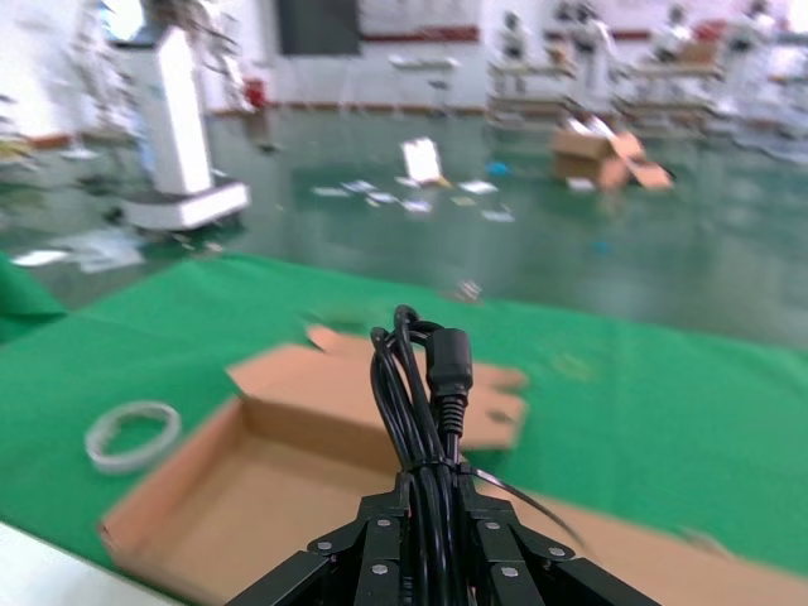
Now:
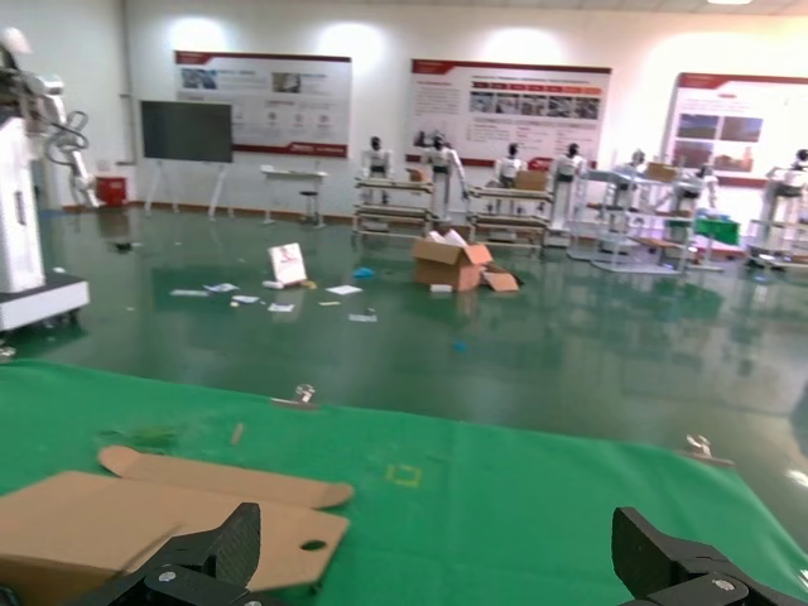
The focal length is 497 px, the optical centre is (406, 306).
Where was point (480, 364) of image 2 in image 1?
[621, 265]
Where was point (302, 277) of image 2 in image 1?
[436, 174]
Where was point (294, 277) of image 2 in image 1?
[428, 174]
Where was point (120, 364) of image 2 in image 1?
[277, 258]
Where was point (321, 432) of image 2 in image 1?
[488, 324]
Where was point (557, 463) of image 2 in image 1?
[728, 367]
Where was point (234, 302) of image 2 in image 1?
[372, 201]
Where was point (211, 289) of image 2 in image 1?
[349, 188]
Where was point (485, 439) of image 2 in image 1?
[650, 339]
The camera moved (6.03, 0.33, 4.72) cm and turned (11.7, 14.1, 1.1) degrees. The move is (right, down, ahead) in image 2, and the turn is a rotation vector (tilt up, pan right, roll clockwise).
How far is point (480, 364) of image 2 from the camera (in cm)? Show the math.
Match in image 1: (621, 265)
Lens distortion: small
Without the rotation = (621, 265) rotated by (-11.7, -14.1, -1.1) degrees = (488, 364)
Parallax in x = 488 − 480 = 8 px, too small to triangulate
Depth ≈ 297.8 cm
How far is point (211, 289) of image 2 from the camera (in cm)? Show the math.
Match in image 1: (349, 188)
Lens distortion: small
Without the rotation = (349, 188) rotated by (-11.7, -14.1, -1.1) degrees = (220, 291)
Parallax in x = 220 − 211 = 9 px, too small to triangulate
Depth ≈ 394.8 cm
